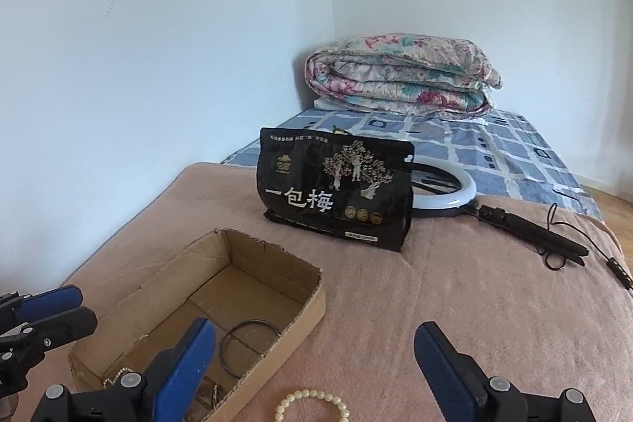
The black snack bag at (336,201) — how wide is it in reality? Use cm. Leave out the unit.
14.7

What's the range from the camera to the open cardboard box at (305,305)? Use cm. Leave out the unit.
25.8

